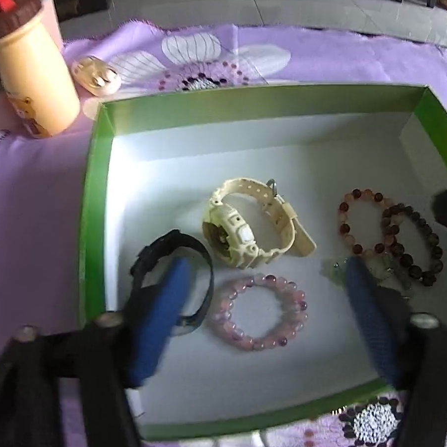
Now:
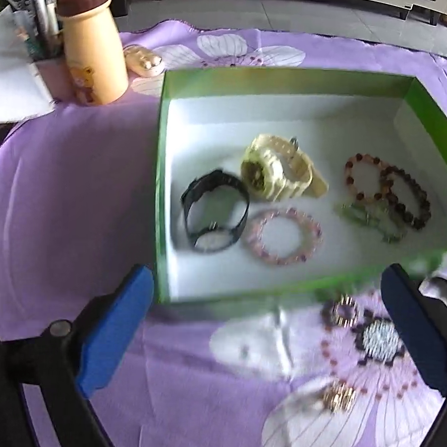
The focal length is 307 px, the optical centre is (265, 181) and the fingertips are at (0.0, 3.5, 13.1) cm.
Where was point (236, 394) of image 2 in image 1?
out of view
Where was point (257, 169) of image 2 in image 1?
[221, 233]
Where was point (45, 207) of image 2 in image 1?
out of view
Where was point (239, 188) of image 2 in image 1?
[202, 252]
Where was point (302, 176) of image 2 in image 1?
[283, 232]
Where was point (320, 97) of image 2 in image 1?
[307, 119]
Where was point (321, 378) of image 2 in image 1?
out of view
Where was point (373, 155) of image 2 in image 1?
[374, 190]
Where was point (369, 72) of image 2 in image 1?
[370, 84]
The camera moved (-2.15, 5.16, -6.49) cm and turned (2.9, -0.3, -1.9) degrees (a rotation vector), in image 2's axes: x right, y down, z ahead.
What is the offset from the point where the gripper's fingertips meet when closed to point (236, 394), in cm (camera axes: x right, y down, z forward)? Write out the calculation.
Same point in image 1: out of view, so can't triangulate
Depth ≈ 17.6 cm
Right of the camera ≈ -2.0 cm
Down from the camera ≈ 14.9 cm
Offset = (right, down, depth) − fingertips = (-2.0, 14.9, 17.6) − (0.0, 3.5, 13.1) = (-2.0, 11.4, 4.5) cm
If I closed now, would that point be between the fingertips? no
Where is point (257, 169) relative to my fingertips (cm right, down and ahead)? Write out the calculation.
Same point in image 1: (221, 233)
Lens distortion: small
Corrected for the turn = (221, 233) rotated by (-2.9, 0.3, 1.9) degrees = (220, 248)
Disparity in y = 248 − 169 = 79 px
Pixels from centre = 248 − 181 = 67 px
Depth = (focal length × move down − pixels from centre × move ahead) ÷ disparity = (307 × 5.16 − 67 × (-6.49)) ÷ 79 = (1584.12 − (-434.83)) ÷ 79 = 2018.95 ÷ 79 = 25.6 cm
Right of the camera = (x − centre x) × depth ÷ focal length = (257 − 265) × 25.6 ÷ 307 = -0.7 cm
Down from the camera = (y − centre y) × depth ÷ focal length = (169 − 181) × 25.6 ÷ 307 = -1.0 cm
Offset = (right, down, depth) − fingertips = (-0.7, -1.0, 25.6) − (0.0, 3.5, 13.1) = (-0.7, -4.5, 12.5) cm
If I closed now, would that point be between the fingertips? no
